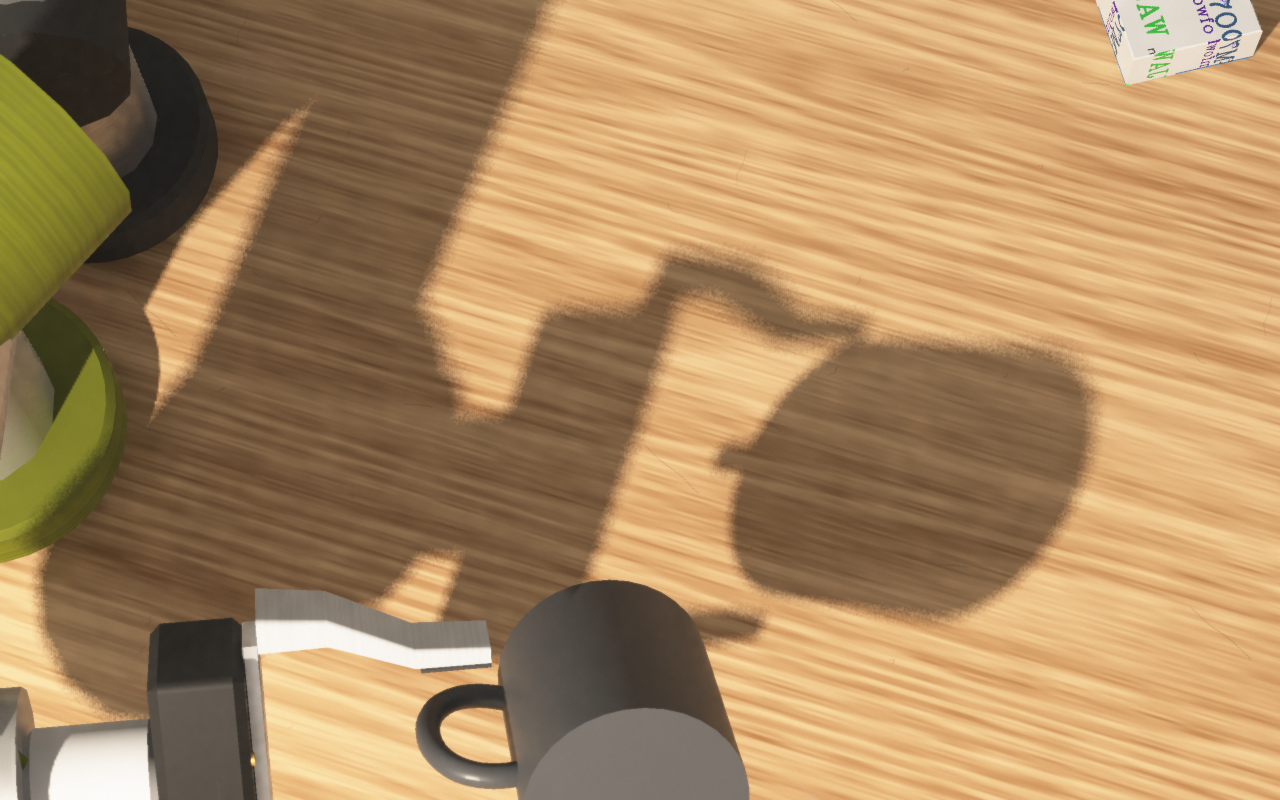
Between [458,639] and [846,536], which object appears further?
[846,536]

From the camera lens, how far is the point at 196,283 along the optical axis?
52.07 inches

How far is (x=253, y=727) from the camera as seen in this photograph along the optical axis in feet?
3.284

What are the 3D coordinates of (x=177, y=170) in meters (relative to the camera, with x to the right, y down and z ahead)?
(-0.231, -0.115, 1.307)

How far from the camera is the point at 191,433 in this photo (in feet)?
4.241

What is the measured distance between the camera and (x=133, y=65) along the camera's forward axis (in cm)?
126.4

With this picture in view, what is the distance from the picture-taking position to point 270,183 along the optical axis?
4.404 feet

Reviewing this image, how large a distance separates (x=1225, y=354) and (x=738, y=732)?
0.309 metres

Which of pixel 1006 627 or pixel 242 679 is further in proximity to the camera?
pixel 1006 627

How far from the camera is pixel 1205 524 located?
4.149ft

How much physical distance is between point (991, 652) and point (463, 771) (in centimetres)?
33.7

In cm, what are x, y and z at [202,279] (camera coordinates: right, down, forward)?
(-22.1, -6.1, 132.3)

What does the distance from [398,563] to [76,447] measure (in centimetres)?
16.4

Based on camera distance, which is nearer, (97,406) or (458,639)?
(458,639)

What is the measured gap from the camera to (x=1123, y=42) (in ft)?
4.388

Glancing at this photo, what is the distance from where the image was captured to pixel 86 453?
125.2 centimetres

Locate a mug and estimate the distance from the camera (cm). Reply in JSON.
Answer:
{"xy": [599, 704], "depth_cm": 98.1}

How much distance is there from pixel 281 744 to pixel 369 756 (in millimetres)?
42
